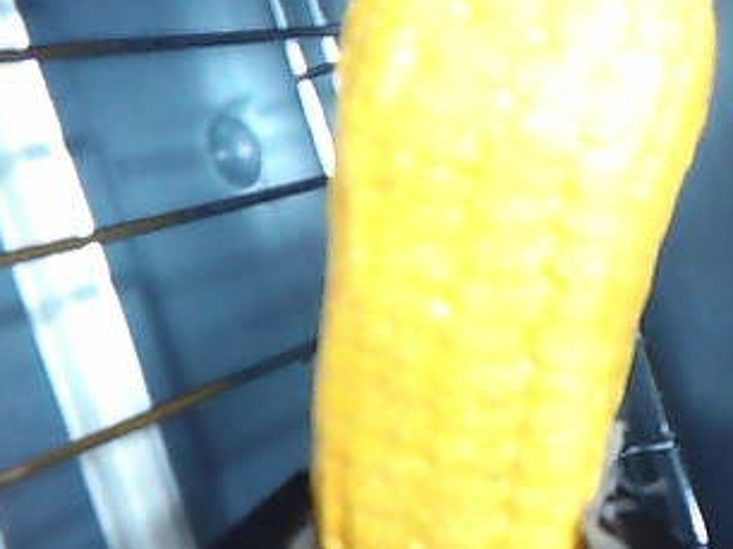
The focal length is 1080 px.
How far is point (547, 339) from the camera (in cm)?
10.2
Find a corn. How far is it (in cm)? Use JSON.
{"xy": [532, 25], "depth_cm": 9.5}
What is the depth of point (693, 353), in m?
0.305
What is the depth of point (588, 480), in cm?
11.0
